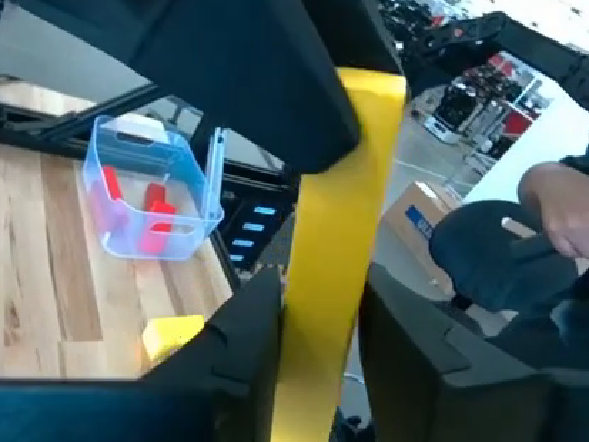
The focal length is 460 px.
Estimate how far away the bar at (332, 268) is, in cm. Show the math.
Physical span ≈ 1.5 cm
Edges: (290, 259), (365, 276)
Span in pixels = √((365 − 290)² + (276 − 259)²) = 77 px
Distance = focal length × physical span ÷ span in pixels = 460 × 1.5 ÷ 77 = 9.0 cm
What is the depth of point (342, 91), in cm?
7.6
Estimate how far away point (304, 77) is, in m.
0.07
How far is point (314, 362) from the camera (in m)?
0.10
